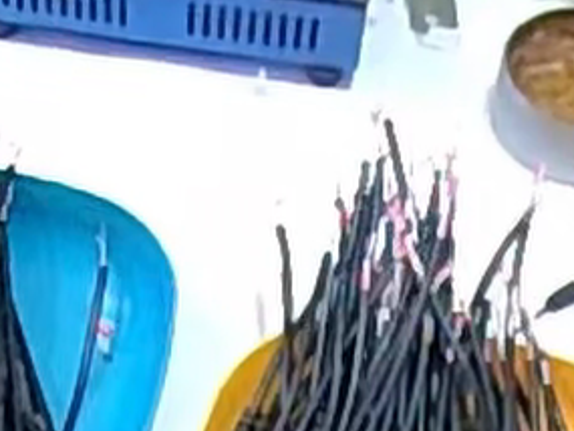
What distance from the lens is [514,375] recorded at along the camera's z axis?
0.462 meters

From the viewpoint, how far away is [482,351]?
1.517ft

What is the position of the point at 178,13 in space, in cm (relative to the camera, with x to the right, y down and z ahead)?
(-4.0, -7.4, 56.3)

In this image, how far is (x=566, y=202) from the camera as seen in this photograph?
553 mm

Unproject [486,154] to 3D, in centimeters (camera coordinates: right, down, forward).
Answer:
(7.0, -2.2, 56.3)

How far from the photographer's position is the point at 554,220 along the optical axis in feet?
1.790

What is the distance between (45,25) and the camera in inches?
22.62

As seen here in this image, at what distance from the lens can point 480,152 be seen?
0.565m

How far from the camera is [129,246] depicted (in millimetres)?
497

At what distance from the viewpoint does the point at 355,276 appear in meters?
0.466

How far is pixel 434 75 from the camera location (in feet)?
1.925

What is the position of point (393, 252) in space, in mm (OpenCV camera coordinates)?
(31, 11, 469)
